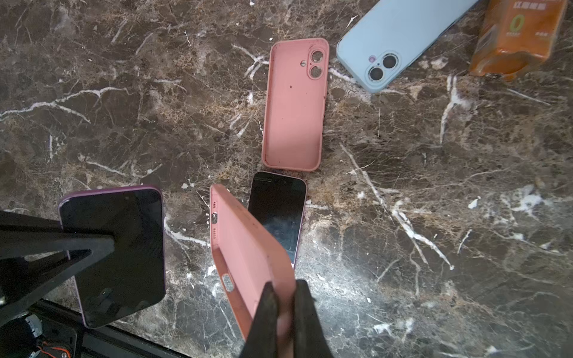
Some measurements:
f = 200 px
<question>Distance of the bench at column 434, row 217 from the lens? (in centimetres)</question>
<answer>Depth: 21.9 cm.</answer>
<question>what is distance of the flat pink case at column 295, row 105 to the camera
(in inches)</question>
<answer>Depth: 9.9 in.</answer>
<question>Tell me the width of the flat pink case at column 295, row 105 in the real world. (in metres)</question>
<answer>That'd be about 0.076 m.</answer>
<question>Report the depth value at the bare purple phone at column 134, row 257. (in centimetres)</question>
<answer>Close to 20.3 cm.</answer>
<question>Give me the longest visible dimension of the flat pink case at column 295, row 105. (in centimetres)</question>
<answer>I'd say 15.6 cm.</answer>
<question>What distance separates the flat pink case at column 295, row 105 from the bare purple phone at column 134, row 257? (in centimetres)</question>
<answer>Roughly 23.5 cm in a straight line.</answer>
